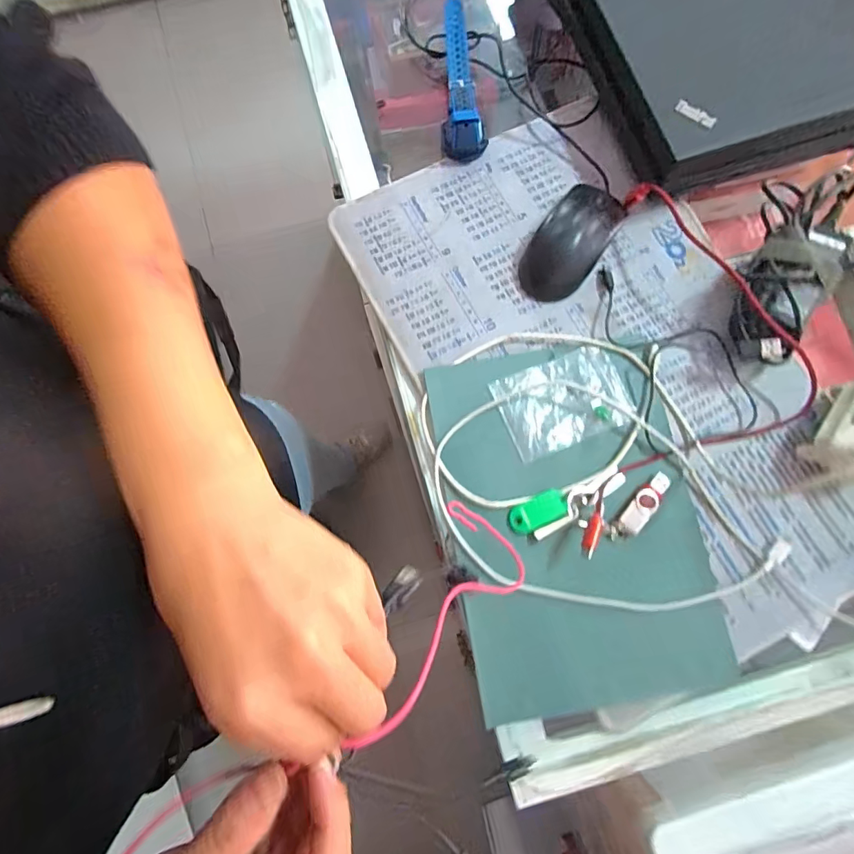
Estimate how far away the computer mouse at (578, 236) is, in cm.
40.1
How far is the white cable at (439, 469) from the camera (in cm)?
36.4
